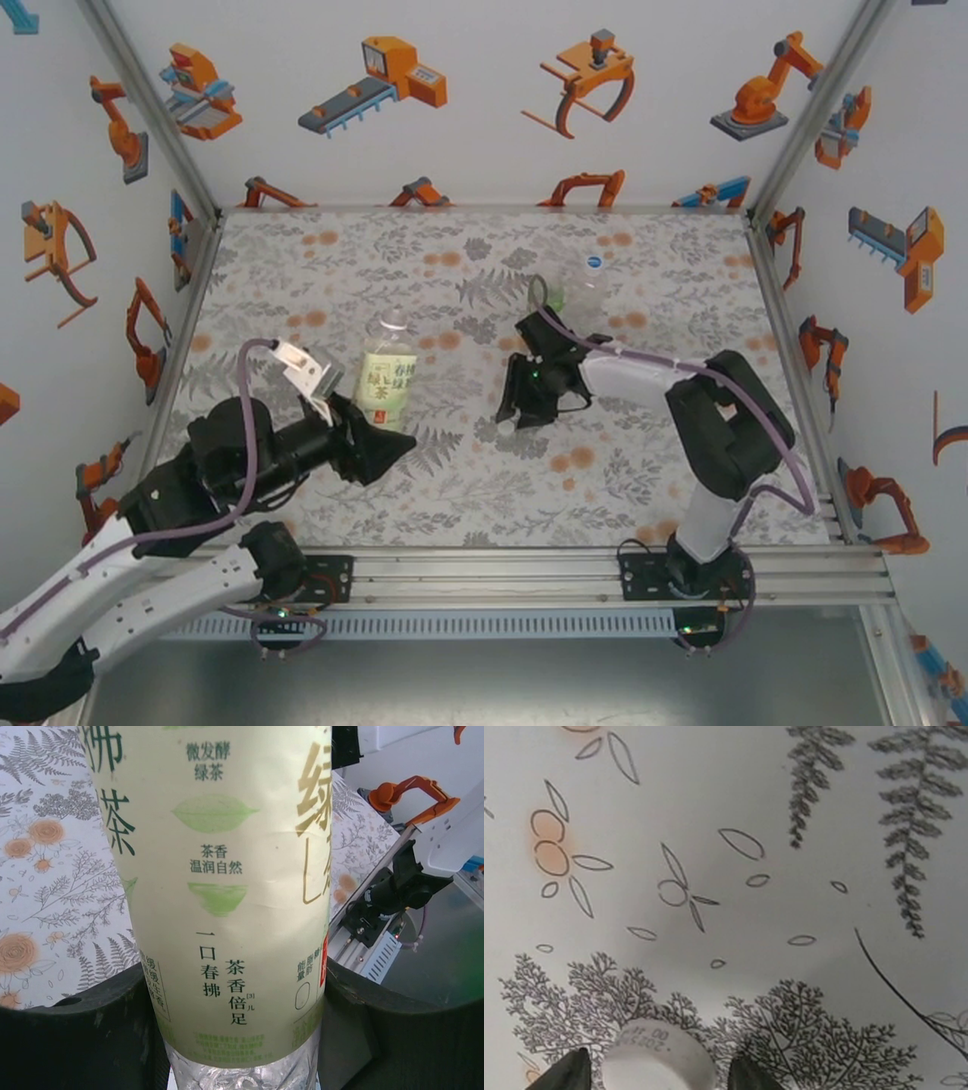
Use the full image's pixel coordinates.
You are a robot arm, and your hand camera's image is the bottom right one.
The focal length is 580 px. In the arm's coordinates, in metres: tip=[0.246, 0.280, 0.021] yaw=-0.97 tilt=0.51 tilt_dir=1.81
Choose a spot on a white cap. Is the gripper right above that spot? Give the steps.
White cap: at (659, 1070)
Spot straight below the gripper: (658, 1065)
Offset right in the image ≈ 0.001 m
Offset up in the image ≈ -0.001 m
Image right, in the arm's axes = (cos(yaw), sin(yaw)) = (cos(-0.97), sin(-0.97)) = (0.565, -0.825)
Image up, in the arm's axes = (-sin(yaw), cos(yaw)) = (0.825, 0.565)
Move = offset right × image right + offset up × image up = 0.001 × (0.565, -0.825) + (-0.001) × (0.825, 0.565) = (0.000, -0.001) m
Target = tip + move = (0.246, 0.280) + (0.000, -0.001) = (0.246, 0.279) m
Distance to move = √(0.000² + (-0.001)²) = 0.001 m
Lined up (within 0.02 m)? 0.001 < 0.02, so yes
